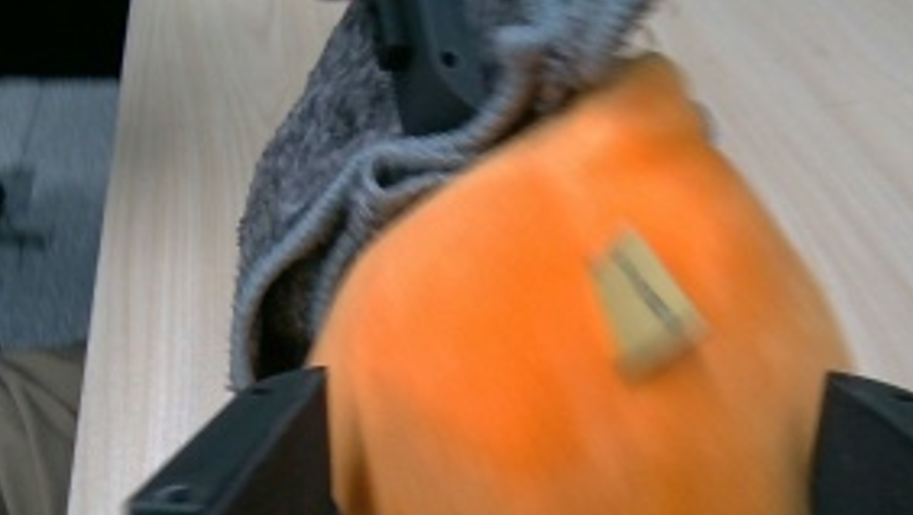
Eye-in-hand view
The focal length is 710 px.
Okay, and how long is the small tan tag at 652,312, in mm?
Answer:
19 millimeters
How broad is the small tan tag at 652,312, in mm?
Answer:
11 millimeters
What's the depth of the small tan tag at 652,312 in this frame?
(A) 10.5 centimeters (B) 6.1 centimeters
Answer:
(A)
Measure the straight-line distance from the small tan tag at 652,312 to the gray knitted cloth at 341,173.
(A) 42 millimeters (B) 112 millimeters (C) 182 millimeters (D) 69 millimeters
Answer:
(D)
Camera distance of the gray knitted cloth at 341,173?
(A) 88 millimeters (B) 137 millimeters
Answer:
(B)
